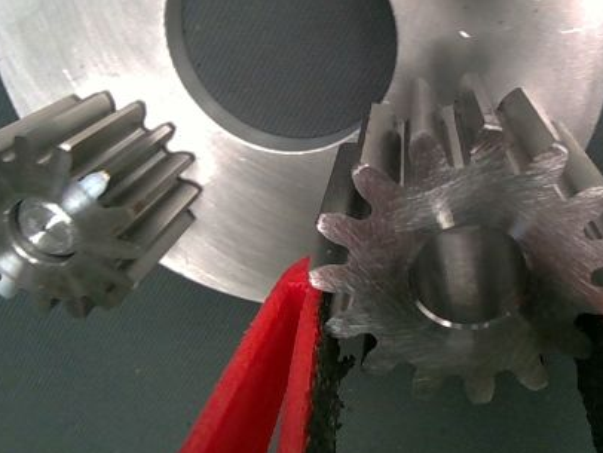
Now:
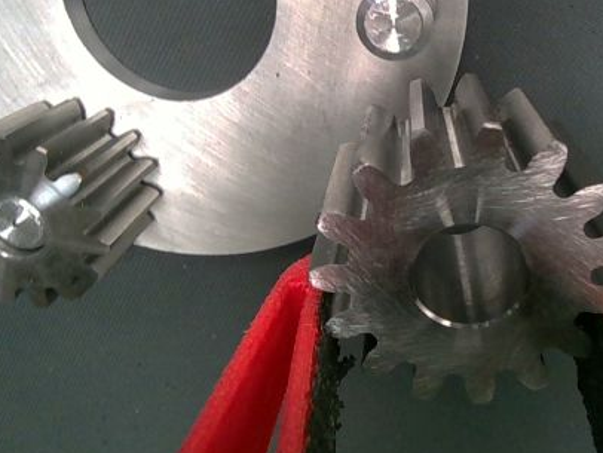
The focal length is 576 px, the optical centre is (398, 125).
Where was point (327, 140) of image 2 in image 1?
hidden
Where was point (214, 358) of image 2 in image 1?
hidden
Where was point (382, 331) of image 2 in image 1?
on the gripper
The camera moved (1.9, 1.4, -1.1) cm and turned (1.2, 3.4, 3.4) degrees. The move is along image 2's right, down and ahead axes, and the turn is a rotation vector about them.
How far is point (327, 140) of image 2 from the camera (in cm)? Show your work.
In image 1: hidden, so can't triangulate
Depth by eye ≈ 14.2 cm
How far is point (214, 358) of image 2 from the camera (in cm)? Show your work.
In image 1: hidden, so can't triangulate
Depth by eye ≈ 17.3 cm
